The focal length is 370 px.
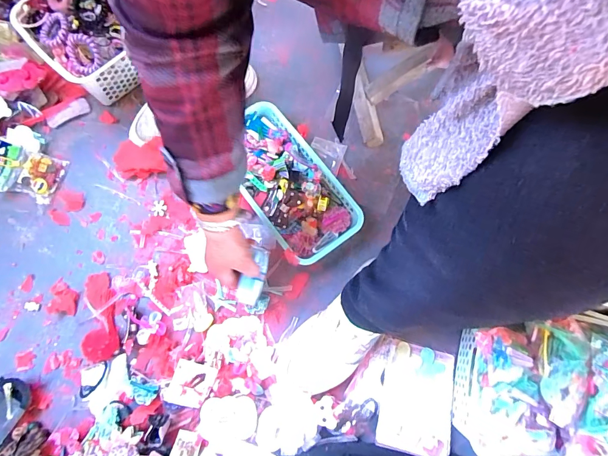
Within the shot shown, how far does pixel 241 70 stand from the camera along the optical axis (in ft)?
1.138

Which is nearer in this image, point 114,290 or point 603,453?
point 603,453

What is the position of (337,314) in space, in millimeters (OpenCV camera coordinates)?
(43, 114, 491)

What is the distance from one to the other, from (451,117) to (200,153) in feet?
0.831

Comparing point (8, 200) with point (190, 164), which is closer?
point (190, 164)

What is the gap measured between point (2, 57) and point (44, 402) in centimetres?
55.8

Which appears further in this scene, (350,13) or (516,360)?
(516,360)

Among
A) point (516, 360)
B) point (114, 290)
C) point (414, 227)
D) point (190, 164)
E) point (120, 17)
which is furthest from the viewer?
point (114, 290)

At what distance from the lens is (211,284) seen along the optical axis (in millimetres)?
564

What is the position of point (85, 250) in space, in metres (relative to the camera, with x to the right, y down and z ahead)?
(-0.352, 0.036, 0.571)

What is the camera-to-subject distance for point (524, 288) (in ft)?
0.636

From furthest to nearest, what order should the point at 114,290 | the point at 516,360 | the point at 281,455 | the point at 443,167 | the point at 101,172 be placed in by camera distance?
the point at 101,172
the point at 114,290
the point at 281,455
the point at 516,360
the point at 443,167

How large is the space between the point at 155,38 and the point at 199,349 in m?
0.416

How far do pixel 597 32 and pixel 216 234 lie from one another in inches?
15.52

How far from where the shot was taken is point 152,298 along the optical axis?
549mm

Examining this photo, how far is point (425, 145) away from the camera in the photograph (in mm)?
203

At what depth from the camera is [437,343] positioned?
1.837ft

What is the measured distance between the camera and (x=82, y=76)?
560 mm

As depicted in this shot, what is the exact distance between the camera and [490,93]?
0.168 m

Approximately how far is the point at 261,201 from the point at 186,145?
0.234m

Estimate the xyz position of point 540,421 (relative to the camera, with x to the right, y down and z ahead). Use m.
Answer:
(0.259, 0.213, 0.425)

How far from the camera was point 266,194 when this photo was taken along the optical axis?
58.6 cm

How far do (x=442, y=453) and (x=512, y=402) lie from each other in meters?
0.144
